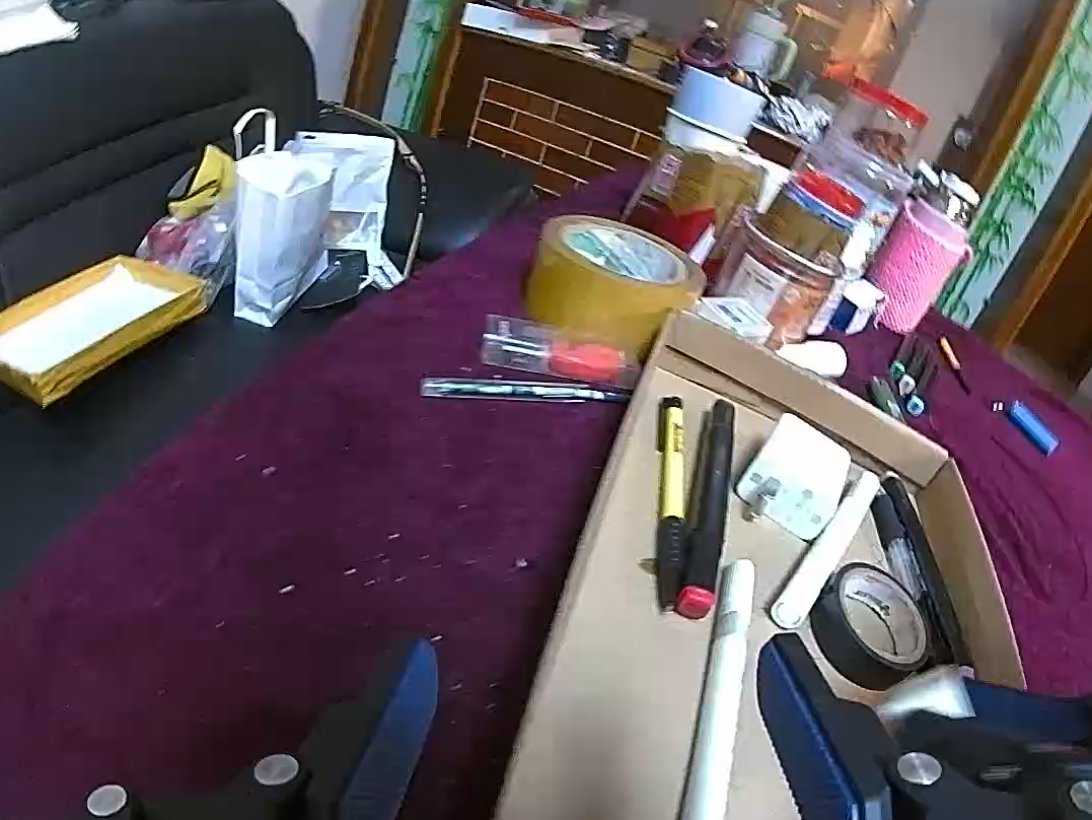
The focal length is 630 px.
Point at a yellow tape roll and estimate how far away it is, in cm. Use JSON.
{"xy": [609, 282], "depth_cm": 34.5}
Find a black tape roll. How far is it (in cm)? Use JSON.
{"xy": [841, 639], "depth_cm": 24.4}
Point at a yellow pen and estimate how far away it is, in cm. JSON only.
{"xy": [671, 415], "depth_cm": 32.7}
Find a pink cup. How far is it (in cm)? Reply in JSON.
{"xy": [925, 246], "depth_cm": 55.5}
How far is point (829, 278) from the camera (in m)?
0.411
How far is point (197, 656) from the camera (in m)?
0.164
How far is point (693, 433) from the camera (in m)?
0.332
